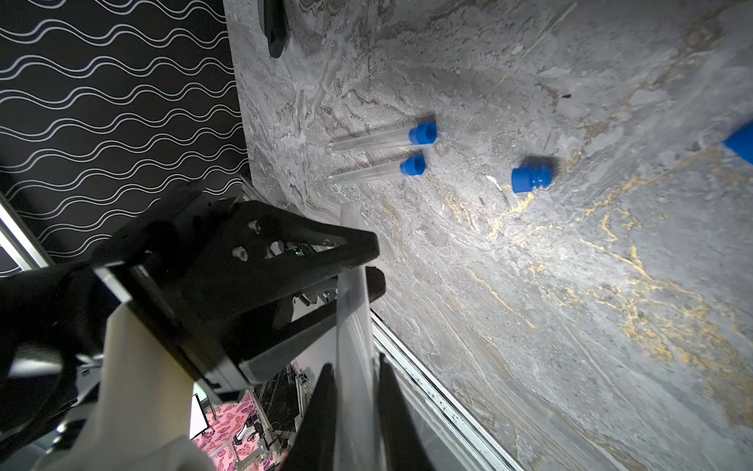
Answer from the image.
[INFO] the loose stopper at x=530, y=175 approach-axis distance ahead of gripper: 4.0 inches
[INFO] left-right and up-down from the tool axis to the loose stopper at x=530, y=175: right: 4.1 inches, then up: 1.7 inches
